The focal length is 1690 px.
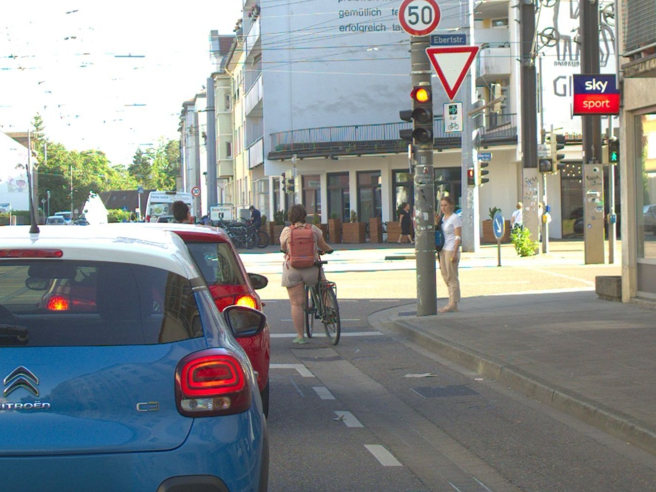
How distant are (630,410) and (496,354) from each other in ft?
15.2

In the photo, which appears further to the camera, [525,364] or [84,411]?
[525,364]

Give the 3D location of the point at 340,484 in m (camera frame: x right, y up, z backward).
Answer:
(0.07, -1.36, -9.71)

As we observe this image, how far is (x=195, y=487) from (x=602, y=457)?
5459 mm

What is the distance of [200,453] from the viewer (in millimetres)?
5634

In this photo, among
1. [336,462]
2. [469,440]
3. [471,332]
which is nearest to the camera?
[336,462]

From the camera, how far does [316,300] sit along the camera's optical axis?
20.4 m

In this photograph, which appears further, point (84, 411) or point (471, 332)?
point (471, 332)

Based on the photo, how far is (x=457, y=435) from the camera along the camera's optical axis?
11.9 m

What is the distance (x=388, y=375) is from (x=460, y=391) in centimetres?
188

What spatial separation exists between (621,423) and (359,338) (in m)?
9.54

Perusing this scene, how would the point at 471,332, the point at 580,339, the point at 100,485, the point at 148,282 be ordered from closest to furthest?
1. the point at 100,485
2. the point at 148,282
3. the point at 580,339
4. the point at 471,332

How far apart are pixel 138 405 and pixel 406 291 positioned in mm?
25025

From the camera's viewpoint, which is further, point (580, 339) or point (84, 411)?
point (580, 339)

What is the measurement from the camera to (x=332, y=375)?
16721mm

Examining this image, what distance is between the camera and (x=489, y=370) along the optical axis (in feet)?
53.2

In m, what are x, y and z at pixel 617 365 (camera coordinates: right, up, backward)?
(2.55, -1.05, -15.02)

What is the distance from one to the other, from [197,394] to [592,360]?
1022 centimetres

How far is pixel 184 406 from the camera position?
5.68 m

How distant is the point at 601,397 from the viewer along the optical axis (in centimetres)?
1274

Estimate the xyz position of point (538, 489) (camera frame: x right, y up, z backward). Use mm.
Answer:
(1170, -1350, -9481)

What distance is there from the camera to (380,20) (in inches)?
2919

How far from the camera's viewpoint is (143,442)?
5584 millimetres
